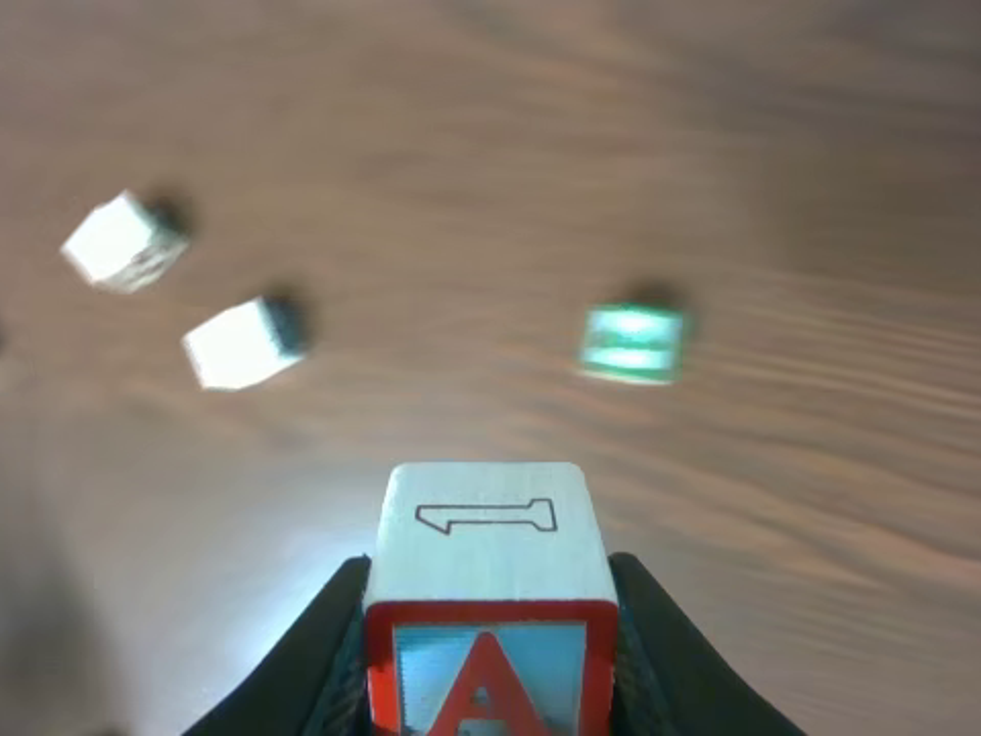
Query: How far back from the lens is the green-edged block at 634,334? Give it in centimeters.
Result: approx. 27.3cm
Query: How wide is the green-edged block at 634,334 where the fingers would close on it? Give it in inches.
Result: approx. 1.3in
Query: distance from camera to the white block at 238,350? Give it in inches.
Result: approx. 12.1in
